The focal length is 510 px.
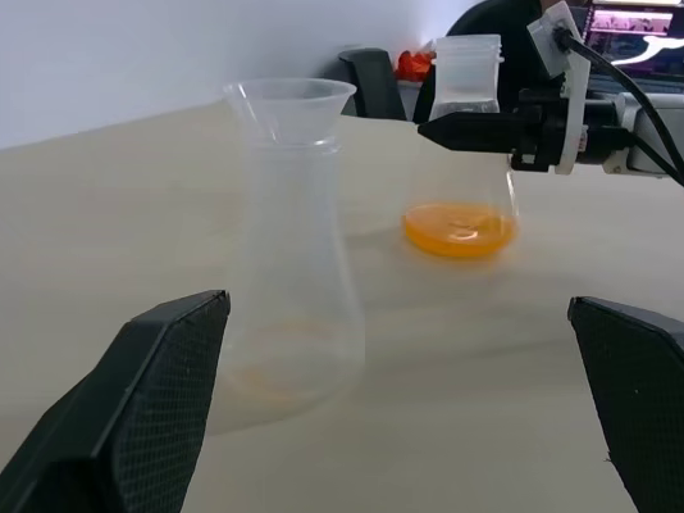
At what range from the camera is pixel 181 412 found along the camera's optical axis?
2.94 inches

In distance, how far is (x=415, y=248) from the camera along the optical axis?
0.402m

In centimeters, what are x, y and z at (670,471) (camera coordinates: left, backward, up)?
(-4.4, -6.4, -2.9)

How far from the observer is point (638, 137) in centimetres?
32.0

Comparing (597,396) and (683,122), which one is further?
(683,122)

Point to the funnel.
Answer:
[292, 103]

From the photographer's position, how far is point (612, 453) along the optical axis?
0.079m

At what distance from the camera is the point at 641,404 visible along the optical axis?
0.072 m

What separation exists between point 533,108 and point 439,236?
0.113 meters

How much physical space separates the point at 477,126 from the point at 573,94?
62 millimetres

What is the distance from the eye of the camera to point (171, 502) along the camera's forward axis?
0.071 m

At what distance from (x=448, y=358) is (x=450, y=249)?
0.121 m

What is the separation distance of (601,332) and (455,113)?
0.270m

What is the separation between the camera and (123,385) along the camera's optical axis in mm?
63

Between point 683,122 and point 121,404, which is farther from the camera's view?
point 683,122

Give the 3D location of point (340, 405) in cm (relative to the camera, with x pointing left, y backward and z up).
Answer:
(0.1, -24.4, -7.3)

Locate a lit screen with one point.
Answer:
(653, 32)

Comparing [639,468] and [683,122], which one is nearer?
[639,468]

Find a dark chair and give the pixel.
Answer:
(373, 80)

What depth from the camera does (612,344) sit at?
0.084 meters
